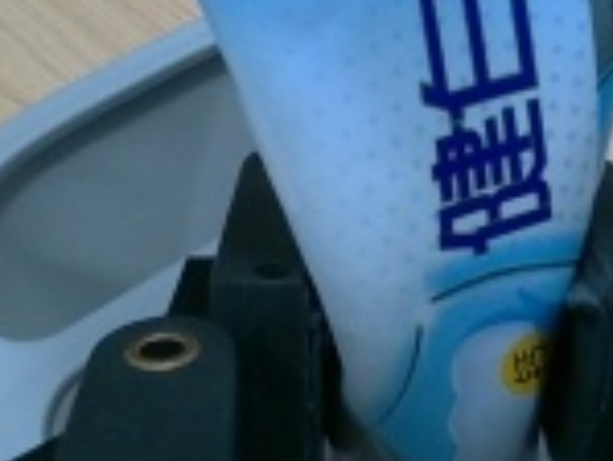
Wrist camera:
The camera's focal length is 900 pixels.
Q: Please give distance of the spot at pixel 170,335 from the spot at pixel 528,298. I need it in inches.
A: They're about 1.2 in apart.
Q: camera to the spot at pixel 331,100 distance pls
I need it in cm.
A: Its depth is about 6.6 cm.
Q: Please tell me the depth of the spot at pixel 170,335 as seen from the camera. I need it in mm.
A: The depth is 75 mm.
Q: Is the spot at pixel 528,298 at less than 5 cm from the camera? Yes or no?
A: No.
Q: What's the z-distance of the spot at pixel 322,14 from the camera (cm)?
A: It's about 6.3 cm away.
